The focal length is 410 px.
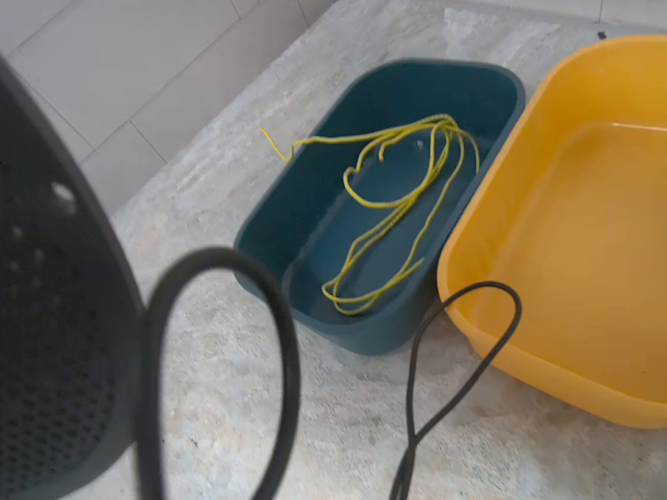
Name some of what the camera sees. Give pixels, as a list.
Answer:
- black cable [483, 290]

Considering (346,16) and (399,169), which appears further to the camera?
(346,16)

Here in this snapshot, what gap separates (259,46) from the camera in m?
0.679

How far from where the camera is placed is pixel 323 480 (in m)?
0.268

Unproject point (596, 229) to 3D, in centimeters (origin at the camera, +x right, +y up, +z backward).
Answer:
(19.1, 1.2, -29.3)

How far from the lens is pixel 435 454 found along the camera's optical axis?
0.251 meters

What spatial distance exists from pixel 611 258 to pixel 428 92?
0.208 metres

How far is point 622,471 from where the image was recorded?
0.209 m

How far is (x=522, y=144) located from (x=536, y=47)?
19.6cm

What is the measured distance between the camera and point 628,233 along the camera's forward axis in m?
0.282

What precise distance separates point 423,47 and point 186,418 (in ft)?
1.491

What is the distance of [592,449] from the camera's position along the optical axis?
0.220m

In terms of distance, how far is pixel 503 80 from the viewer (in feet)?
1.082

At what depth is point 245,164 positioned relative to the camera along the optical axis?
0.517 metres

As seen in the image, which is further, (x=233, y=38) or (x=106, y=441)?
(x=233, y=38)

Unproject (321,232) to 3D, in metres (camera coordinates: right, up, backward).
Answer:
(-0.010, 0.012, -0.395)

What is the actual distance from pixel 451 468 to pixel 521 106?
0.787 ft

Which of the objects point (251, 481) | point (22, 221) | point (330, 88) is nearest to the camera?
point (22, 221)
